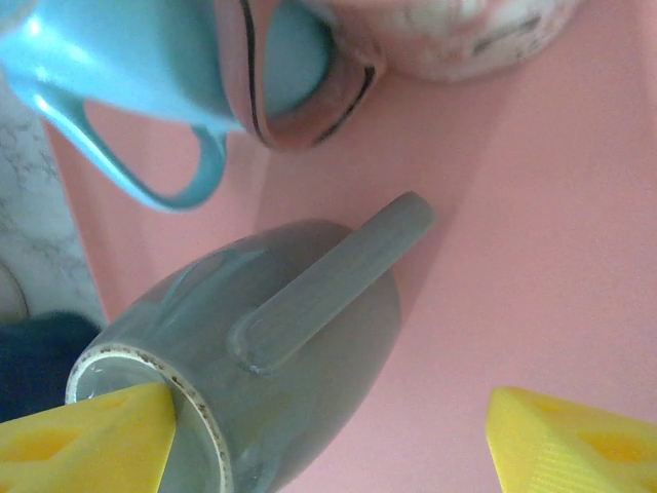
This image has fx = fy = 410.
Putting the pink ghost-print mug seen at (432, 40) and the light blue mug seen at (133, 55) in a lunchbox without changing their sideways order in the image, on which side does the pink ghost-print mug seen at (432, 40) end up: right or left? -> right
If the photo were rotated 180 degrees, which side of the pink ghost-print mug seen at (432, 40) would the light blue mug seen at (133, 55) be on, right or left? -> right
